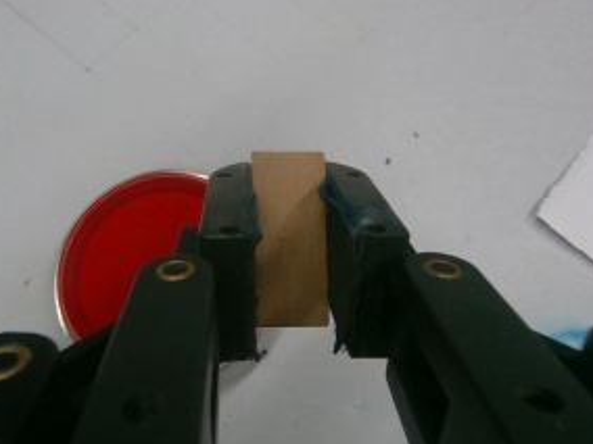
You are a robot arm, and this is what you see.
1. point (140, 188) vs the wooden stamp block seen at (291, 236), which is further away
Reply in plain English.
The more distant is point (140, 188).
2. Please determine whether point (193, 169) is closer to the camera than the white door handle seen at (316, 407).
This image doesn't seem to have a white door handle in it.
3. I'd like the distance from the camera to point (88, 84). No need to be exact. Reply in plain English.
Depth: 19 cm.
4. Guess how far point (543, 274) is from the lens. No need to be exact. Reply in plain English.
It's about 18 cm away.
